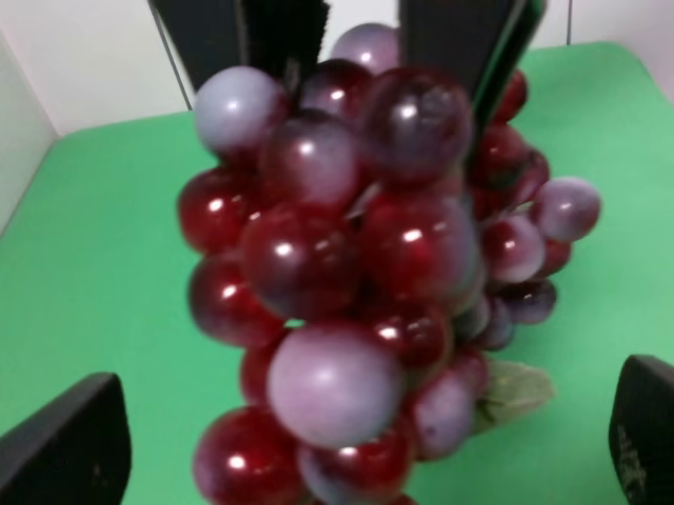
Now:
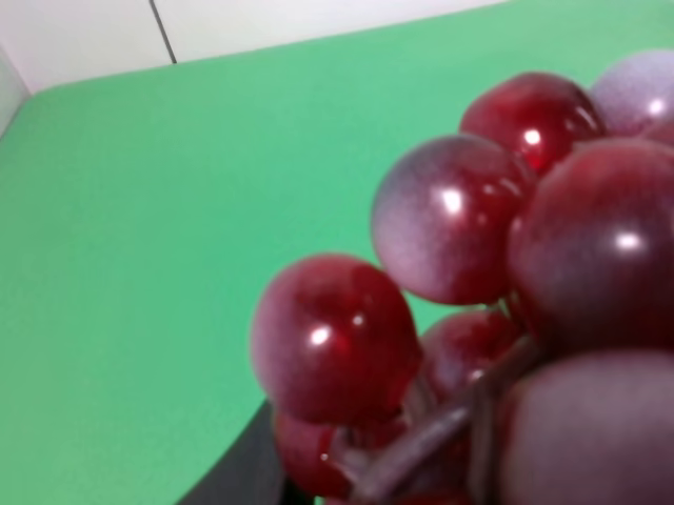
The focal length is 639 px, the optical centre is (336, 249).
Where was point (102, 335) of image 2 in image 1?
[133, 331]
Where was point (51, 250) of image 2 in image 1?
[86, 262]
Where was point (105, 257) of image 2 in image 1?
[135, 267]
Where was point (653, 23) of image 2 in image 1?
[612, 70]
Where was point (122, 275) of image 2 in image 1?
[150, 282]
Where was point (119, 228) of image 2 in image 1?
[146, 243]
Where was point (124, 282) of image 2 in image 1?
[151, 288]
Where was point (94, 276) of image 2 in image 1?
[125, 283]
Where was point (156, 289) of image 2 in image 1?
[179, 294]
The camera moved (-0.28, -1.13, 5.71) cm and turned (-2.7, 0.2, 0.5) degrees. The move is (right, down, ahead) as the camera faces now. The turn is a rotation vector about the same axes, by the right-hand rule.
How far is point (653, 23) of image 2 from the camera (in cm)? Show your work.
In image 1: (612, 70)
Lens distortion: small
Without the rotation = (612, 70) rotated by (2.7, -0.2, -0.5) degrees = (612, 35)
Disparity in x = 612 − 653 = -41 px
Pixels from centre = 612 − 336 = 276 px
Depth = (focal length × move right − pixels from centre × move ahead) ÷ disparity = (639 × (-0.28) − 276 × 5.71) ÷ (-41) = (-178.92 − 1575.96) ÷ (-41) = -1754.88 ÷ (-41) = 42.8 cm
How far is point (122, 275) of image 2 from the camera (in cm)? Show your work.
In image 1: (150, 282)
Lens distortion: small
Without the rotation = (150, 282) rotated by (2.7, -0.2, -0.5) degrees = (148, 254)
Disparity in x = 148 − 122 = 26 px
Pixels from centre = 148 − 336 = -188 px
Depth = (focal length × move right − pixels from centre × move ahead) ÷ disparity = (639 × (-0.28) − (-188) × 5.71) ÷ 26 = (-178.92 − (-1073.48)) ÷ 26 = 894.56 ÷ 26 = 34.4 cm
